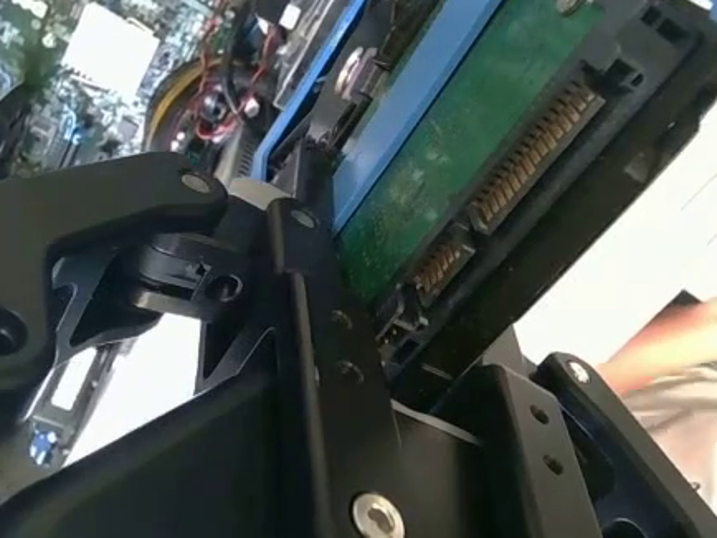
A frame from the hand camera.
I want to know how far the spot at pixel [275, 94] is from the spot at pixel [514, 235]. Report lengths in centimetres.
The straight-line distance between the spot at pixel [275, 94] and the spot at pixel [514, 235] is 26.0 centimetres.
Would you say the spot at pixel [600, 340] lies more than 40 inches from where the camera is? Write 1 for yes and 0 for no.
0
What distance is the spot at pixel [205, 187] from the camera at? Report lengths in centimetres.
The depth of the spot at pixel [205, 187] is 10.7 centimetres.
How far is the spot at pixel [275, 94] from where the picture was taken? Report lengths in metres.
The spot at pixel [275, 94] sits 0.337 metres from the camera.
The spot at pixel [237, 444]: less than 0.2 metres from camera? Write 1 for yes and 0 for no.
1
